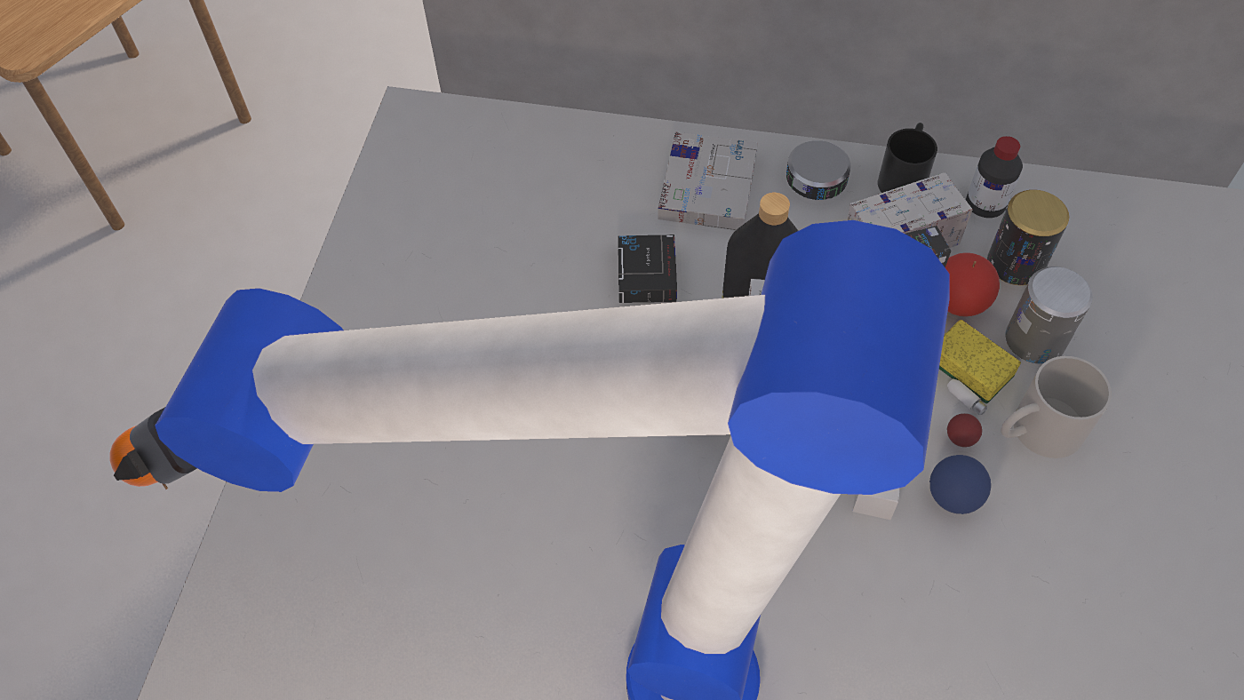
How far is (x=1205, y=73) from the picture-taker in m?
1.679

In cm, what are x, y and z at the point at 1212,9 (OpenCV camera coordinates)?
(81.9, -47.3, 158.8)

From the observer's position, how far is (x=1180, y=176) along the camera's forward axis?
185.6 cm

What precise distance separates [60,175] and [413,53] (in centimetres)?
83.9

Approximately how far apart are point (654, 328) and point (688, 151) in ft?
3.148

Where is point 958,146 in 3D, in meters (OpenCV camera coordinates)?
(0.555, -0.336, 1.888)

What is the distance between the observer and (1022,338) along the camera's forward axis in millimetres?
1393

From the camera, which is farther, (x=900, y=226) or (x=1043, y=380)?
(x=900, y=226)

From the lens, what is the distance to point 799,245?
640 mm

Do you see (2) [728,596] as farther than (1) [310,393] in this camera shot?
Yes

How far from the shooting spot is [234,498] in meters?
1.335

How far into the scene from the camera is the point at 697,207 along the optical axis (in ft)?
5.016

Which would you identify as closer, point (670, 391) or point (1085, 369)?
point (670, 391)

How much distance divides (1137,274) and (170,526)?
1659 mm

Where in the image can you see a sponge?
(976, 361)

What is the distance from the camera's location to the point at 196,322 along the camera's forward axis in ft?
7.633

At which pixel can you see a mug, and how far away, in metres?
(907, 151), 1.566 metres

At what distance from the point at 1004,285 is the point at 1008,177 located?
0.140 metres

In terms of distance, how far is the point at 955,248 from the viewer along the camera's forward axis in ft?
4.981
